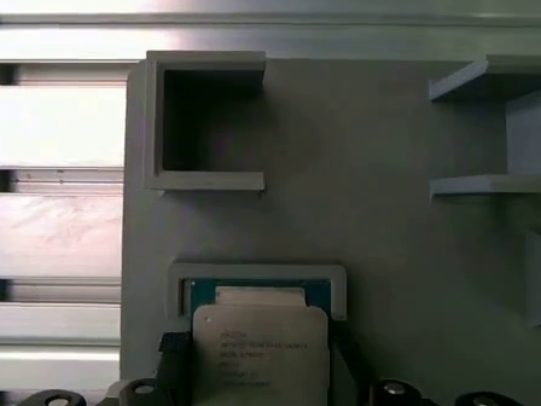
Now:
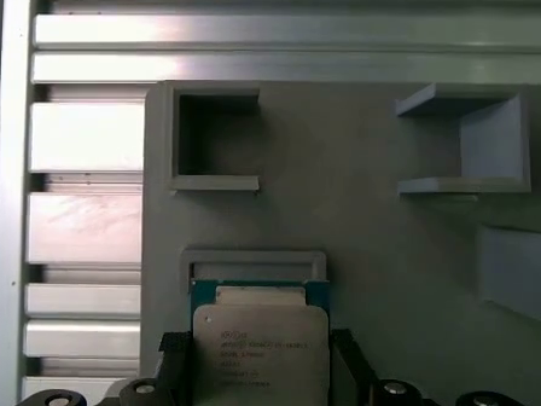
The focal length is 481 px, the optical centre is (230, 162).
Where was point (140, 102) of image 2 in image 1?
[122, 84]
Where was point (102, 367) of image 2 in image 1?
hidden
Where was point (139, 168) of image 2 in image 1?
[121, 164]
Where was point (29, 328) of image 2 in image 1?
out of view
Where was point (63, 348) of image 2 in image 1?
[28, 380]
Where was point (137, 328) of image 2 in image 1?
[116, 355]
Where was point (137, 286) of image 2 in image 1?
[116, 306]
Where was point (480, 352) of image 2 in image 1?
[530, 386]
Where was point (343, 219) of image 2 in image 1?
[365, 225]
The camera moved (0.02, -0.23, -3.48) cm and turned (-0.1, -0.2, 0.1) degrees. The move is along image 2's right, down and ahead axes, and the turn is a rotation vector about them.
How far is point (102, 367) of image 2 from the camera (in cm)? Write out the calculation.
In image 1: hidden, so can't triangulate
Estimated depth ≈ 20.7 cm
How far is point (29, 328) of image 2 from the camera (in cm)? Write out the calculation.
In image 1: out of view, so can't triangulate
Estimated depth ≈ 20.7 cm
